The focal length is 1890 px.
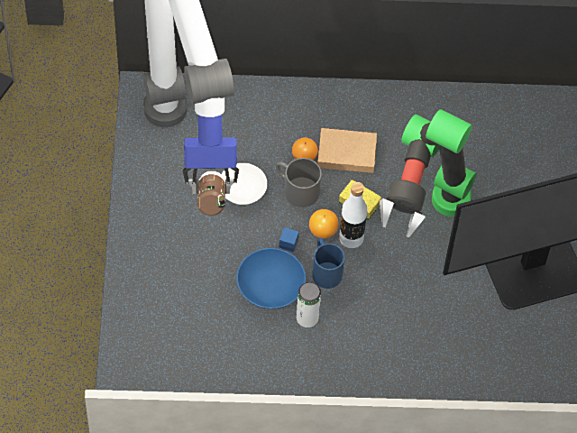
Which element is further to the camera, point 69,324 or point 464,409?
point 69,324

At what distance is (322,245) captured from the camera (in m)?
4.495

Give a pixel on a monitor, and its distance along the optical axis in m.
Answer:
[520,241], 4.409 m

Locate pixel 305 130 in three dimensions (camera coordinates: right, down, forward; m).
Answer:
(0.042, -0.217, 4.772)

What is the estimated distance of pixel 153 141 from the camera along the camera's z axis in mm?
4741

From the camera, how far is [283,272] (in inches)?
179.11

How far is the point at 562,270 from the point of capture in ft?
15.008

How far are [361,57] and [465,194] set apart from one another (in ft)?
1.680

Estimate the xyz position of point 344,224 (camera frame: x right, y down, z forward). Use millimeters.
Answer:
(135, 18, 4520)

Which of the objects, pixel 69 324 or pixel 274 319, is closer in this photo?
pixel 274 319

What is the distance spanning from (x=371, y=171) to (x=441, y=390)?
615 mm

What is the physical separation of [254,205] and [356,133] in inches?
12.68

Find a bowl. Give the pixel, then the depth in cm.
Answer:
(270, 278), 454.3 cm

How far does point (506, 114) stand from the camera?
15.808ft

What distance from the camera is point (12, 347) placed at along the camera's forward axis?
5.147 m

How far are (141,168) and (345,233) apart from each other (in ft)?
1.804

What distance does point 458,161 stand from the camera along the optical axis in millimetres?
4385

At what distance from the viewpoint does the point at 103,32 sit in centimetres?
570.5

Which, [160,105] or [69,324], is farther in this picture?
[69,324]
